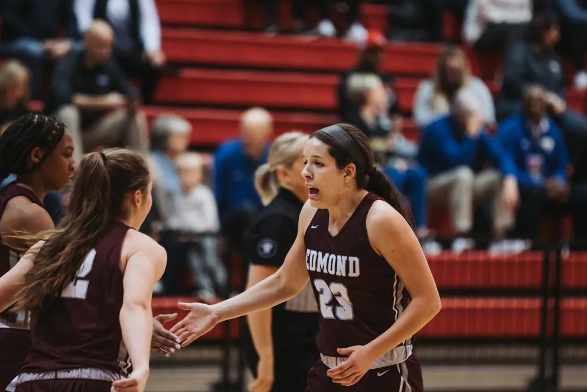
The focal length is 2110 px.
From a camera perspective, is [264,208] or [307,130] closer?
[264,208]

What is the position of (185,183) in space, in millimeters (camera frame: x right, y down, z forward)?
(-784, -92, 15289)

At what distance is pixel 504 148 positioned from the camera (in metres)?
17.0

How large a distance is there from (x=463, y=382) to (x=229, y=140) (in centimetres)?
365

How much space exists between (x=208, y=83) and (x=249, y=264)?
10.4 metres

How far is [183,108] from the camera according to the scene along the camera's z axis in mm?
19037

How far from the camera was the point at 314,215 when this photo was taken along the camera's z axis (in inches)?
277

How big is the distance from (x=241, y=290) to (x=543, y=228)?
5.49 meters

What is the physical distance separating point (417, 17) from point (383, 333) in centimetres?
1524

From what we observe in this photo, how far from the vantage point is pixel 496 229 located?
16.3 meters

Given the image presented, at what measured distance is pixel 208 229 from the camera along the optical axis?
1518 centimetres

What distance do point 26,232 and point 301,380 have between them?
1.84m

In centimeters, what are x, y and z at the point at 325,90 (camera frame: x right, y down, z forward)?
(30, -98, 1963)

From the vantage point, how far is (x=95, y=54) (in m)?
15.9

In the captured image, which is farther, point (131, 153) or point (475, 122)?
point (475, 122)

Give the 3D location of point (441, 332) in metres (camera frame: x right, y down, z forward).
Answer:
(0.98, 0.90, 13.94)

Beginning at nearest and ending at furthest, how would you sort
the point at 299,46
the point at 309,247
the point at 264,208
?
the point at 309,247 → the point at 264,208 → the point at 299,46

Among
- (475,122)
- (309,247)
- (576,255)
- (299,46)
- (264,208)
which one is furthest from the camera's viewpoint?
(299,46)

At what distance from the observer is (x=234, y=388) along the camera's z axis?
42.0 ft

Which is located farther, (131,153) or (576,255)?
(576,255)

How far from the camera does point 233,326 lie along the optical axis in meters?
12.9

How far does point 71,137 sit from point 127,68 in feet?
34.5

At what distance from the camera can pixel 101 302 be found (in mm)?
5697
